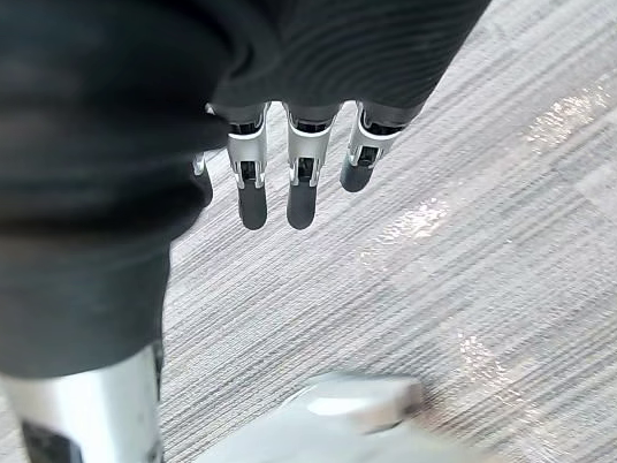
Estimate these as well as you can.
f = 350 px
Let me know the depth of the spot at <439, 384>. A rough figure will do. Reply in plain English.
In camera coordinates, the spot at <439, 384> has a depth of 51 centimeters.
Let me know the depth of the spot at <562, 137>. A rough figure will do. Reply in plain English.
In camera coordinates, the spot at <562, 137> has a depth of 56 centimeters.
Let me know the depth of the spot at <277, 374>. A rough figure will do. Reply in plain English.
In camera coordinates, the spot at <277, 374> has a depth of 57 centimeters.
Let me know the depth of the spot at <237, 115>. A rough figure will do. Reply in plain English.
In camera coordinates, the spot at <237, 115> has a depth of 10 centimeters.
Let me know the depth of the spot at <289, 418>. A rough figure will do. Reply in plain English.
In camera coordinates, the spot at <289, 418> has a depth of 54 centimeters.
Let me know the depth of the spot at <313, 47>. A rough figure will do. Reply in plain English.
In camera coordinates, the spot at <313, 47> has a depth of 6 centimeters.
